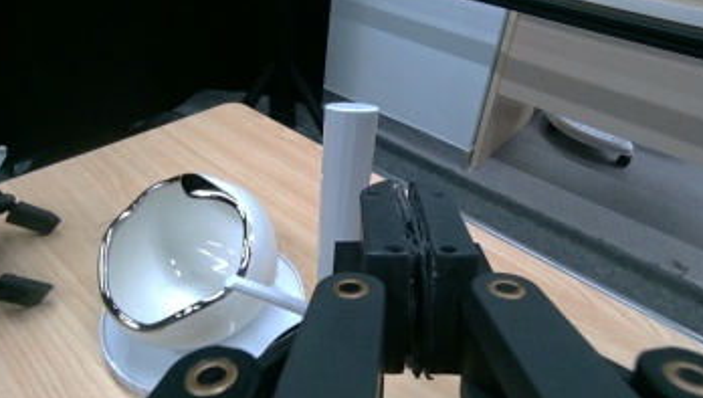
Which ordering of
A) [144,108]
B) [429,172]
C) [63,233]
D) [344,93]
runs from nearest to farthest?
[63,233] → [144,108] → [429,172] → [344,93]

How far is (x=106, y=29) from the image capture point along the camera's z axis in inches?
49.51

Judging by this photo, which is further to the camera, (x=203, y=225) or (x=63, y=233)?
(x=63, y=233)

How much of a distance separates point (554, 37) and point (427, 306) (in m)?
1.450

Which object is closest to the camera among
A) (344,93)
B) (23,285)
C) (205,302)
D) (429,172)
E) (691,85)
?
(205,302)

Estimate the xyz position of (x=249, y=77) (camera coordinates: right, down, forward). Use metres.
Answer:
(-0.416, -0.498, 1.800)

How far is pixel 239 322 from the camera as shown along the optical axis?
335mm

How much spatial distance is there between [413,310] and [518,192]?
1.616 m

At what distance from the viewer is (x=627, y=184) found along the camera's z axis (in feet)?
5.490

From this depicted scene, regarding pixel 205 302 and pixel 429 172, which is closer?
pixel 205 302

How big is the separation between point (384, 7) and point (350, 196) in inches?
62.54

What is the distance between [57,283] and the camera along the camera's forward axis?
16.23 inches

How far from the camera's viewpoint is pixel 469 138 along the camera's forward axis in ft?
5.345

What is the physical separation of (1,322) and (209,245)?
0.591 ft

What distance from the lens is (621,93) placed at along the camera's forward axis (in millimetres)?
1252

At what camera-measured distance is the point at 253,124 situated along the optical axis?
66.7cm

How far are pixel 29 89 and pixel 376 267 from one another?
143.7cm

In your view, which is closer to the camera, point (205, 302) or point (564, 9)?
point (205, 302)

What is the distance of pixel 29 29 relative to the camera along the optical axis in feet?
3.661

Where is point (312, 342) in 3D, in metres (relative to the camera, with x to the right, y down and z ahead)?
(-0.005, 0.019, 0.059)

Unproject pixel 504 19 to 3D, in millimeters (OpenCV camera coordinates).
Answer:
(478, -564, 1346)

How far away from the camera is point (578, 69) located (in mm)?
1295

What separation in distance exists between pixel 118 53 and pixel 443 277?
1501 mm
